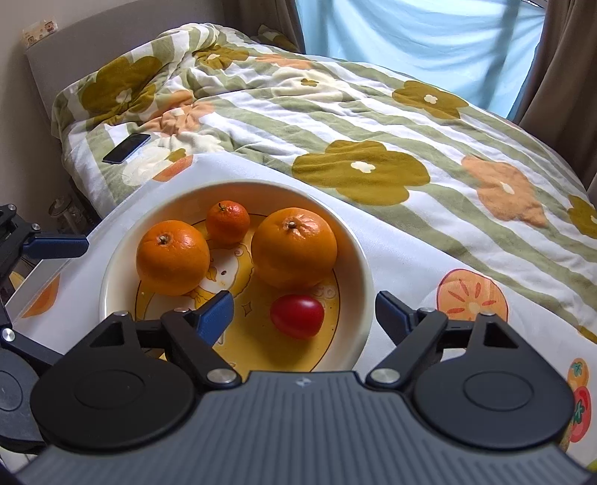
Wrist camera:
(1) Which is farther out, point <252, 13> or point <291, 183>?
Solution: point <252, 13>
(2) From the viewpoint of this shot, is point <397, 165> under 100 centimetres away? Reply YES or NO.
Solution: YES
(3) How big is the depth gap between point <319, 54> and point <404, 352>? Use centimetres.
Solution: 126.2
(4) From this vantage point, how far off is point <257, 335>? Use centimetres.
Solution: 18.3
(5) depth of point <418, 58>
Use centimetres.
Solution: 108.8
